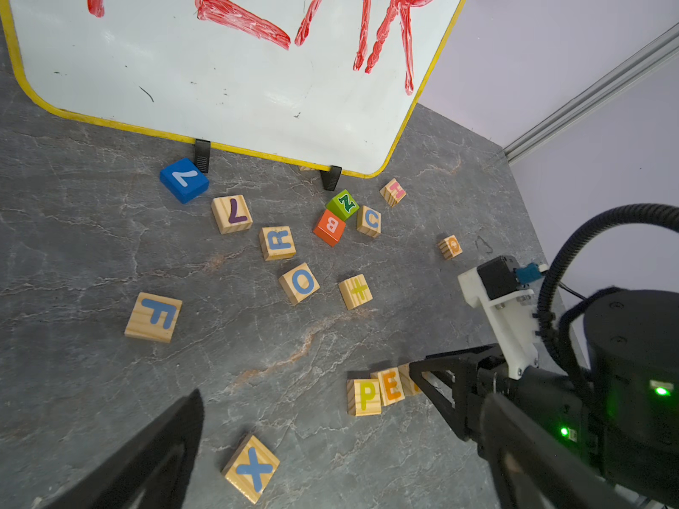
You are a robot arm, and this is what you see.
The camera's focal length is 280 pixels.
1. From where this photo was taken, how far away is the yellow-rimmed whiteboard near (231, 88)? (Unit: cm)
About 26.2 cm.
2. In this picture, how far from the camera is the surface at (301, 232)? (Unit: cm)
33.2 cm.
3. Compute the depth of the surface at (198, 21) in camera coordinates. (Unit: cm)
22.4 cm.
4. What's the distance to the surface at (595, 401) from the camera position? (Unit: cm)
The surface at (595, 401) sits about 17.1 cm away.
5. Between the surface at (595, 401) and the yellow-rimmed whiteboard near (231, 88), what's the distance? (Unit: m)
Best guess: 0.349 m.
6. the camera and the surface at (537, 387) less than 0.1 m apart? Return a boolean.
false
